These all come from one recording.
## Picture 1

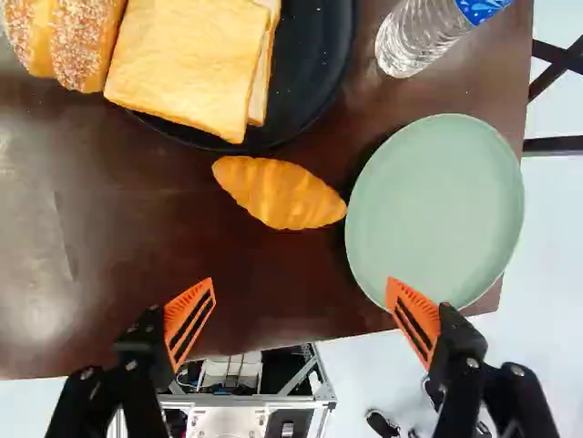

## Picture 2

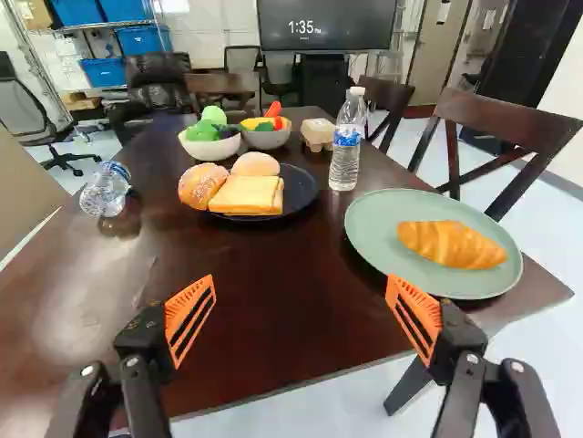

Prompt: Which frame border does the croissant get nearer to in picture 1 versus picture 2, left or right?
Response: left

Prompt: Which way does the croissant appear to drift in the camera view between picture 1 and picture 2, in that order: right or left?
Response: right

